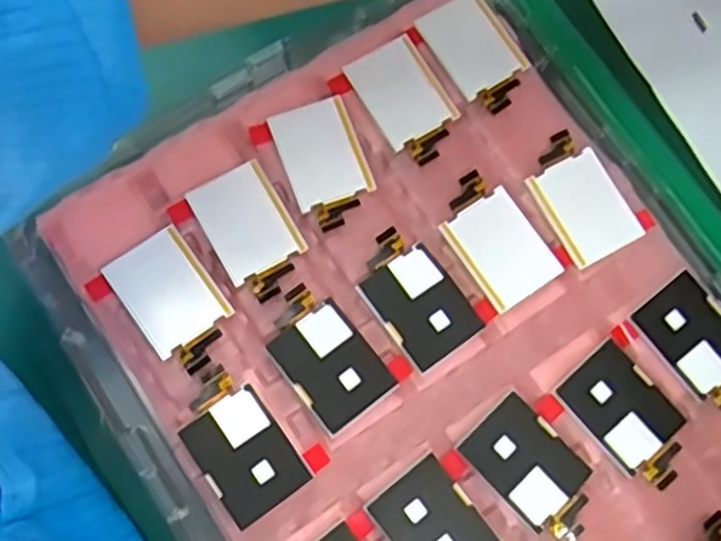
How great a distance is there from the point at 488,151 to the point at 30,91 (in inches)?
7.76

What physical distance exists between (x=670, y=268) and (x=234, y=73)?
0.21 metres

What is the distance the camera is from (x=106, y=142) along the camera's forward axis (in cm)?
24.8

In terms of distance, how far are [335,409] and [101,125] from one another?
0.14 metres

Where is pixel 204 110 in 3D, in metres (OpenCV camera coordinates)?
(-0.071, -0.072, 0.346)

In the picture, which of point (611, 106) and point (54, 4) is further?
point (611, 106)

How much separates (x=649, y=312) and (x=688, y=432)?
0.172 feet

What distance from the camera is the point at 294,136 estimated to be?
1.096ft

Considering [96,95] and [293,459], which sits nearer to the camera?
[96,95]

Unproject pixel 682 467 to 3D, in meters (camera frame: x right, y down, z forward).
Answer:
(0.134, 0.082, 0.317)

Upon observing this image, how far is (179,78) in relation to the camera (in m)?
0.34

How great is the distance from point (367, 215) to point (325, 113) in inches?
1.96

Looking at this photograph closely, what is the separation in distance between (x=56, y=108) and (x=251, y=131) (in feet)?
0.41

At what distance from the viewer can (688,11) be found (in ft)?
1.22

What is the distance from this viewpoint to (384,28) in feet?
1.15

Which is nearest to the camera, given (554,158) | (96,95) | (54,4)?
(54,4)

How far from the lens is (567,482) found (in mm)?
308

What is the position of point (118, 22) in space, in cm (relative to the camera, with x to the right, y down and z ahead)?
(-7.1, -7.3, 22.4)

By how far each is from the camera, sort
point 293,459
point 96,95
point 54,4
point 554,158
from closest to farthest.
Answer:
point 54,4
point 96,95
point 293,459
point 554,158

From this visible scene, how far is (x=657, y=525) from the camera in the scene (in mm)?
313

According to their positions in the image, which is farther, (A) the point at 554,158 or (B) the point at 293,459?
(A) the point at 554,158

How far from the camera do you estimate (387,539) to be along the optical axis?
30.4 cm

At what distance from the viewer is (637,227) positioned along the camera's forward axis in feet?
1.09
